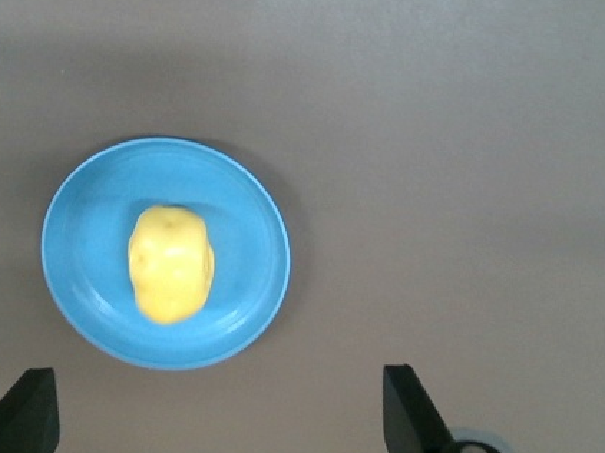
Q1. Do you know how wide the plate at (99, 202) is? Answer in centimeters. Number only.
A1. 20.0

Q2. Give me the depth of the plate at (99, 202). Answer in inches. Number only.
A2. 17.5

